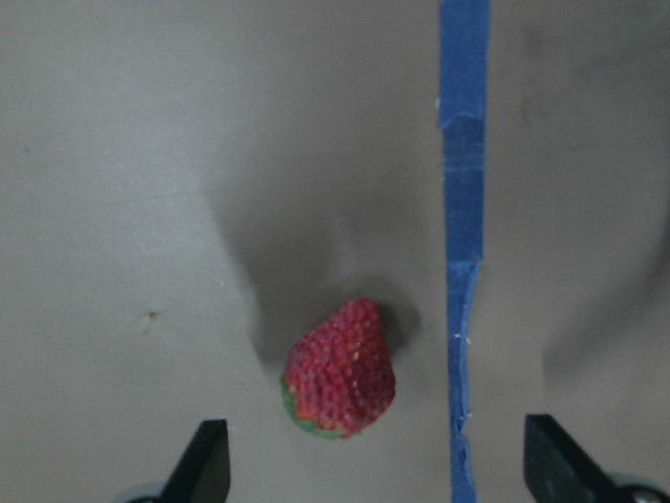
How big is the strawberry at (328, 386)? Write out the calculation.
Physical size ~ 3.2 cm
Edge pixels: (291, 416), (384, 343)
Apparent size = sqrt((384 - 291)**2 + (416 - 343)**2) = 118 px
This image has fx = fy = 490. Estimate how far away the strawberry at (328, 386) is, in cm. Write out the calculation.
Distance from the camera = focal length * physical size / apparent size = 490 * 3.2 / 118 = 13.3 cm
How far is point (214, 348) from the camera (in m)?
0.154
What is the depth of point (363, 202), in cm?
12.5
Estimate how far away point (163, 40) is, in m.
0.106
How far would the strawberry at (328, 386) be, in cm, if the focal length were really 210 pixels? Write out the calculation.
Distance from the camera = focal length * physical size / apparent size = 210 * 3.2 / 118 = 5.7 cm
